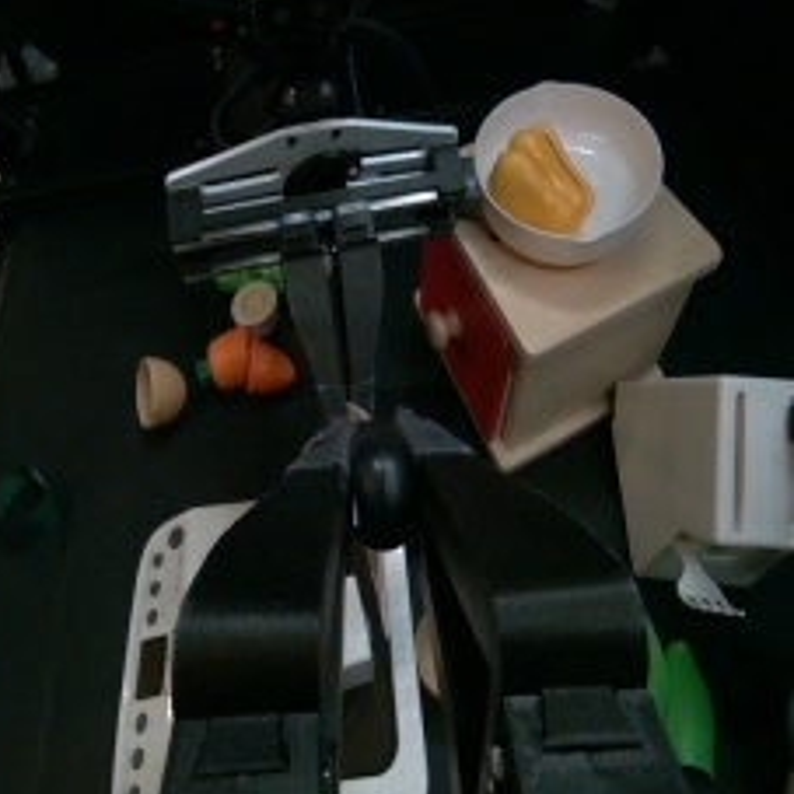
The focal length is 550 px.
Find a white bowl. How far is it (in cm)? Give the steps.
Pixel: (617, 145)
Edge pixels: (535, 85), (604, 257)
Size in the image = √((604 - 535)² + (257 - 85)²) = 185 px
True size ≈ 12.5 cm
Depth = focal length × true size / size in the image = 550 × 12.5 / 185 = 37.2 cm
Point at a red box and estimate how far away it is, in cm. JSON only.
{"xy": [564, 320], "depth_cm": 33.3}
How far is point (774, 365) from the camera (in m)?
0.445
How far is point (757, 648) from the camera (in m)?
0.342
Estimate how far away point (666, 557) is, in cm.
33.9
